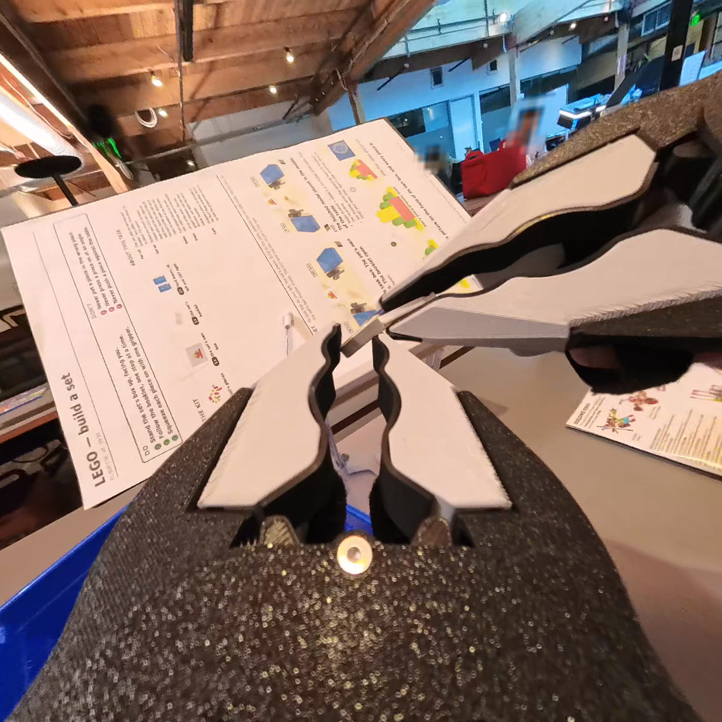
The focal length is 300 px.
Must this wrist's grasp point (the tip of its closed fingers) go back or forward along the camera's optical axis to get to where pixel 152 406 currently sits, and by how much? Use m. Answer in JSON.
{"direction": "forward", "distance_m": 0.090}

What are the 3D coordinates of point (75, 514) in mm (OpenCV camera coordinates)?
(-455, 245, 482)

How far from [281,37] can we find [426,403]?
662.5 centimetres

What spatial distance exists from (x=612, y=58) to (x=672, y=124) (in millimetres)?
7949

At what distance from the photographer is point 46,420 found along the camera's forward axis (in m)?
1.297

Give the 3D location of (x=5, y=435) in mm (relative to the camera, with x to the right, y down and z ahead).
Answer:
(-1464, 306, 1249)

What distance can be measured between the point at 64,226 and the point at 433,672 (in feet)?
1.386

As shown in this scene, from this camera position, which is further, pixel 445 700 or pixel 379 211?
pixel 379 211

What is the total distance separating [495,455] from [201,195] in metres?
0.378

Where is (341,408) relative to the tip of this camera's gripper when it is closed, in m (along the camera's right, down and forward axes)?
(-0.034, 0.096, 0.368)

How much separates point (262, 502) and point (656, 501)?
362 millimetres

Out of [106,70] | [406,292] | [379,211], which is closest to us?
[406,292]

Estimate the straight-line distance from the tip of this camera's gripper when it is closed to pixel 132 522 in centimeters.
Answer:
11.3

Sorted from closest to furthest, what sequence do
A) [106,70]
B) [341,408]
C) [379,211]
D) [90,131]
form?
[379,211] < [341,408] < [106,70] < [90,131]

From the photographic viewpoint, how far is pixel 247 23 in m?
4.205

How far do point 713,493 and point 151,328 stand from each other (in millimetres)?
507

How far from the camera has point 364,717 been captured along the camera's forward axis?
3.6cm

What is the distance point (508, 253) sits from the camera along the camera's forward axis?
114 mm

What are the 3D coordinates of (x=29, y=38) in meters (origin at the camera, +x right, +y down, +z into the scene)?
(-3.537, -3.440, 3.232)

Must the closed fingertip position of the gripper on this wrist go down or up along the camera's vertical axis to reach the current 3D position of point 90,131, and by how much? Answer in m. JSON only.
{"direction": "up", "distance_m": 3.240}

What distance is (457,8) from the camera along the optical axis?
4957mm

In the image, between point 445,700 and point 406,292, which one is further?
point 406,292

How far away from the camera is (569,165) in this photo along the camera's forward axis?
0.109 m

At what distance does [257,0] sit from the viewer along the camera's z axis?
388.2cm

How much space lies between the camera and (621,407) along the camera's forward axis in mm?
352

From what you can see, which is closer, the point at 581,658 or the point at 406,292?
the point at 581,658

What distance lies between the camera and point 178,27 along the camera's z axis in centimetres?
315.9
